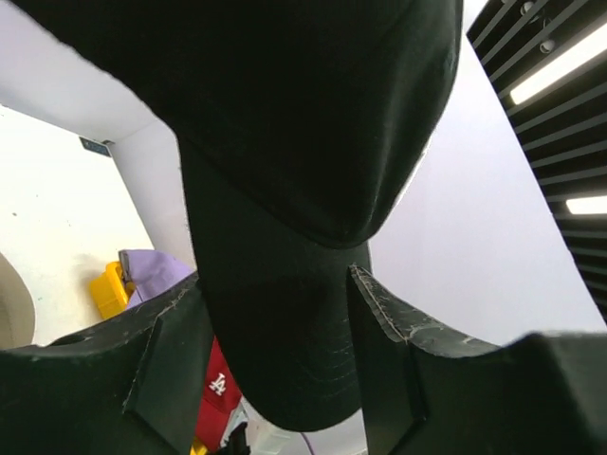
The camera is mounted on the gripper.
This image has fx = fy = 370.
(1) my fingertips and the black fabric at 304,104: how far apart? Roughly is fine. Spell it out.
Solution: seven centimetres
(2) Depth to the black brim at 272,284, please. Roughly is fine. Spell it out.
Solution: thirteen centimetres
